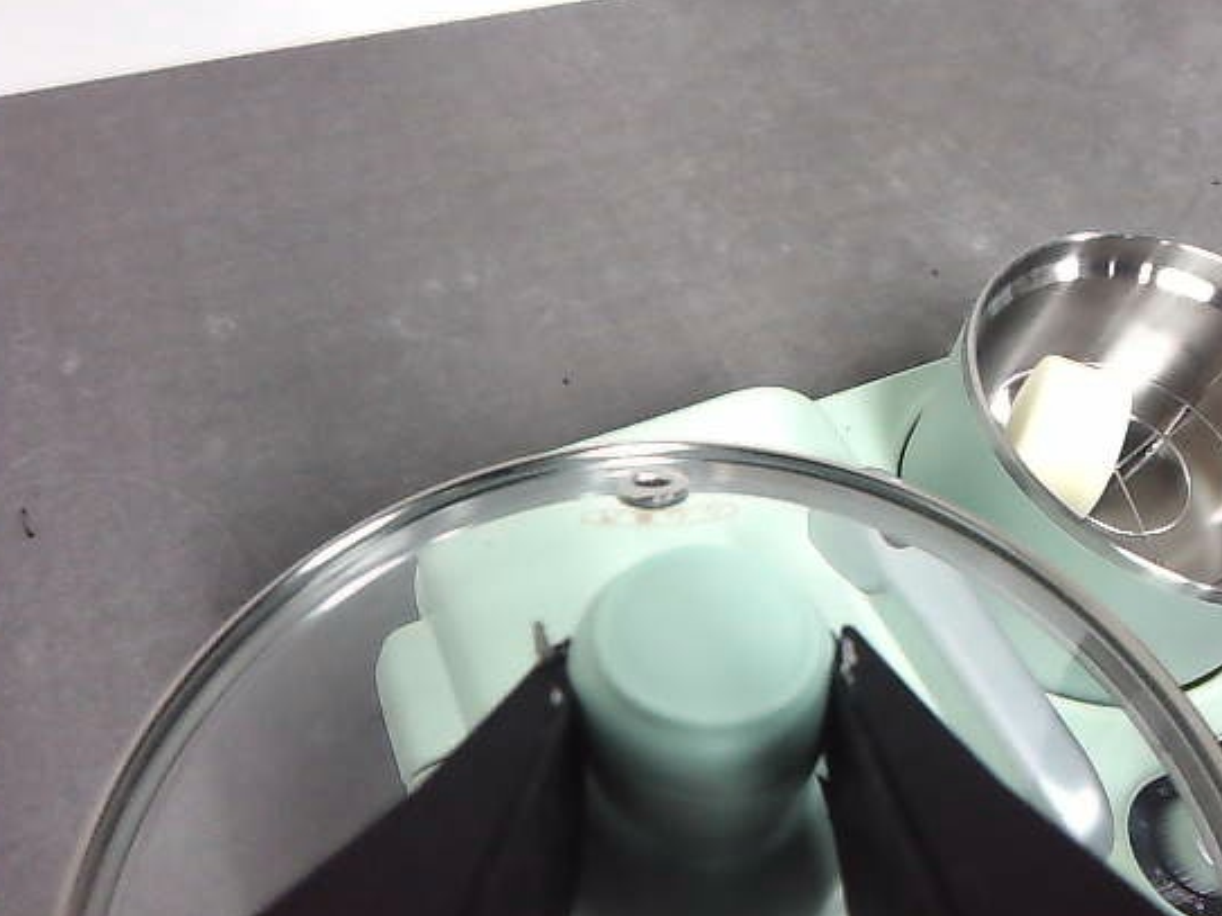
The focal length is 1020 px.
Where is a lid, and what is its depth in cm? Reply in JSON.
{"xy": [647, 719], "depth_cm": 9.6}
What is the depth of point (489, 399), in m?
0.486
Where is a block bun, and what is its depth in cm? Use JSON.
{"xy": [1065, 430], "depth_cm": 36.6}
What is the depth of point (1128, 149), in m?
0.663
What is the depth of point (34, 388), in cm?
45.6
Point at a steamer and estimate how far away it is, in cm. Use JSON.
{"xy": [1184, 412], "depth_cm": 42.3}
